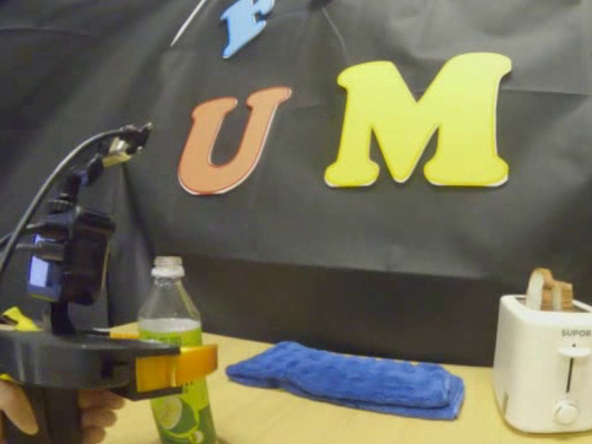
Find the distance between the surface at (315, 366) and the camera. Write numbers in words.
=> Fifty-eight centimetres
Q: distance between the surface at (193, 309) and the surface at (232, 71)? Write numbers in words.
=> Eighty-eight centimetres
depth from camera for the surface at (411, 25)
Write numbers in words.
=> Seventy-six centimetres
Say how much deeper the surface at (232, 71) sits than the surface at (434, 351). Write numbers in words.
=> Forty-two centimetres
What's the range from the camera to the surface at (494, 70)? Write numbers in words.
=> Sixty-three centimetres
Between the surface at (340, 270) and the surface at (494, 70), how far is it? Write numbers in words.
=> Fifty-one centimetres
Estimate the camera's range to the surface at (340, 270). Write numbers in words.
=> Seventy-one centimetres
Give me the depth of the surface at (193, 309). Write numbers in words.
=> Thirty-five centimetres
